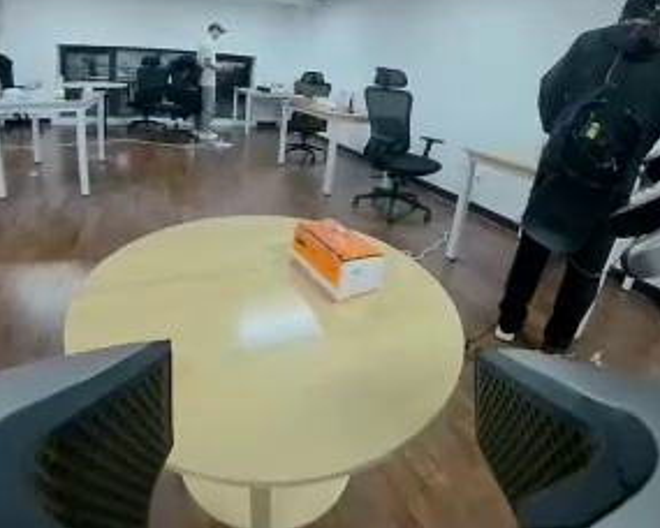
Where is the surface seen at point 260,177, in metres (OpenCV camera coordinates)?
(-0.726, -0.881, 3.506)

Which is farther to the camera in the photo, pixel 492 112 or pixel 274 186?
pixel 274 186

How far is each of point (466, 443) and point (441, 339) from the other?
2.830 feet

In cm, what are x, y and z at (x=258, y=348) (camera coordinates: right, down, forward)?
(-9.1, 11.0, 45.7)

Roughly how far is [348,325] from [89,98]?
3114mm

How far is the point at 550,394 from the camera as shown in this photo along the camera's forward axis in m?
0.09

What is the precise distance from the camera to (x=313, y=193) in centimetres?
324.8

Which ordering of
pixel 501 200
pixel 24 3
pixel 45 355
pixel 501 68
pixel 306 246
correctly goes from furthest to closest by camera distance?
pixel 24 3
pixel 501 200
pixel 501 68
pixel 45 355
pixel 306 246

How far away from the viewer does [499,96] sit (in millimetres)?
2638

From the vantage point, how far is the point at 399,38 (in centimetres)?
348.9

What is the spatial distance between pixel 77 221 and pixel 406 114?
2.77 meters

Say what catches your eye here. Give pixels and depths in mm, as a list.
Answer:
- orange box [341, 255]: 532 mm

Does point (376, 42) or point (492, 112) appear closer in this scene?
point (492, 112)

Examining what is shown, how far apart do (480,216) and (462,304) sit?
1602mm

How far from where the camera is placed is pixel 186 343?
44.2 centimetres

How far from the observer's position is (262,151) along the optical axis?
4.49 metres

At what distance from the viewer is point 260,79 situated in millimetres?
5738

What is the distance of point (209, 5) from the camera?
15.290ft
